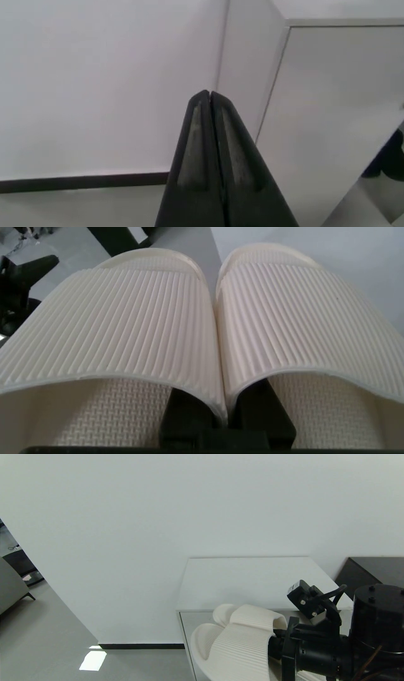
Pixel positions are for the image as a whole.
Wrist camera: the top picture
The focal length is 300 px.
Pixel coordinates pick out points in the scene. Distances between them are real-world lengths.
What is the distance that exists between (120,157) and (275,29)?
61.4 centimetres

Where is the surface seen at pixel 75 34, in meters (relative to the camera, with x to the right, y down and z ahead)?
(-0.239, -0.149, 0.546)

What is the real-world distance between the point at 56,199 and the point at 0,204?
167mm

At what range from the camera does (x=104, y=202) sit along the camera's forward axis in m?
0.88

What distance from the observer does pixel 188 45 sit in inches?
23.40

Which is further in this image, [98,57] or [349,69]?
[98,57]

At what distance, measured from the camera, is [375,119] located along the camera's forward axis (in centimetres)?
47.1

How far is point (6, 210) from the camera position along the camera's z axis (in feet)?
2.77

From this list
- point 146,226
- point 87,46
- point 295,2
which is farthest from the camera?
point 146,226

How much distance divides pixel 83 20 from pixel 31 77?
7.28 inches

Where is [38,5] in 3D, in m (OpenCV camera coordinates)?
(-0.286, -0.188, 0.498)

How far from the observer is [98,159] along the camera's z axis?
2.711 ft

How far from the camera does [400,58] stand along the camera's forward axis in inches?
15.35

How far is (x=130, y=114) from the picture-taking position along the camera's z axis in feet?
2.35

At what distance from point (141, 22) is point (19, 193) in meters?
0.70

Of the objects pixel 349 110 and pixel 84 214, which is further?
pixel 84 214

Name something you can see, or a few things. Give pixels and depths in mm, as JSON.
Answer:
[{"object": "cabinet", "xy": [332, 119], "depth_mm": 463}]

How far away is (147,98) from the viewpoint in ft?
2.24
